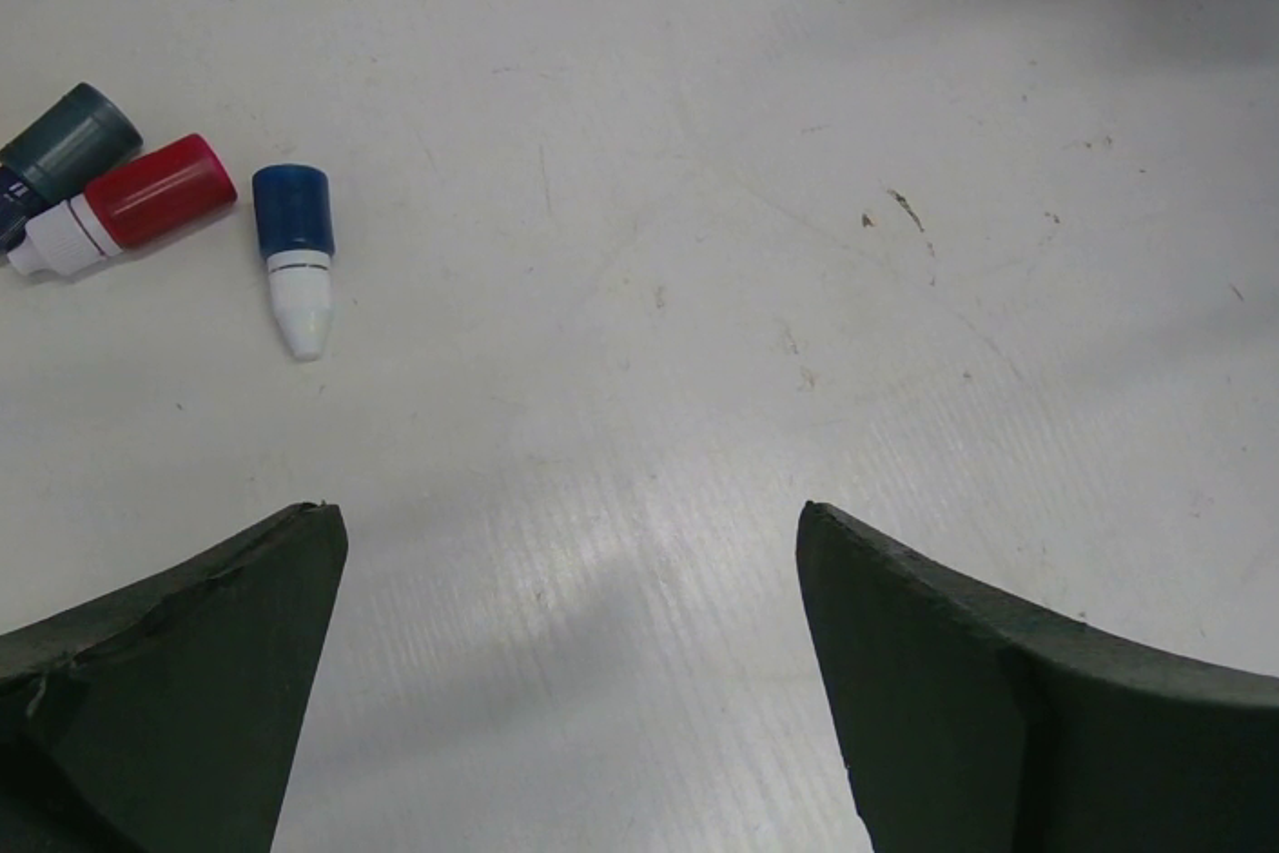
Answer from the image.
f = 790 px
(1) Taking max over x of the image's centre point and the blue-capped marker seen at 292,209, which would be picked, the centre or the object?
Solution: the centre
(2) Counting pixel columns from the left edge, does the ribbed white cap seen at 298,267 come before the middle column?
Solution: yes
